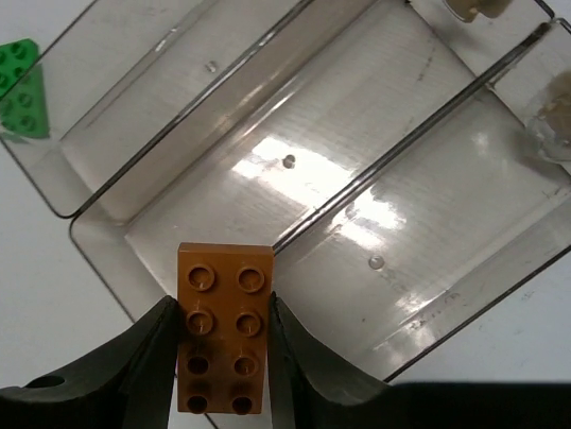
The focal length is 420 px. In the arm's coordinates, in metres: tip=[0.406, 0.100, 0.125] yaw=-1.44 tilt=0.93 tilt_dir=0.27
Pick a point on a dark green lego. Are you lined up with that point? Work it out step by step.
Dark green lego: at (20, 108)
Spot straight below the gripper: (223, 307)
Gap right in the image: about -0.132 m
Gap up in the image: about 0.104 m
Image right, in the arm's axes = (cos(yaw), sin(yaw)) = (cos(-1.44), sin(-1.44)) = (0.130, -0.991)
Image up, in the arm's axes = (-sin(yaw), cos(yaw)) = (0.991, 0.130)
Move = gap right * image right + gap up * image up = -0.132 * (0.130, -0.991) + 0.104 * (0.991, 0.130) = (0.086, 0.144) m
Goal = tip + move = (0.406, 0.100) + (0.086, 0.144) = (0.492, 0.244) m
Length of the move = sqrt(0.086^2 + 0.144^2) = 0.168 m
Lined up (within 0.02 m)? 0.168 >= 0.02, so no
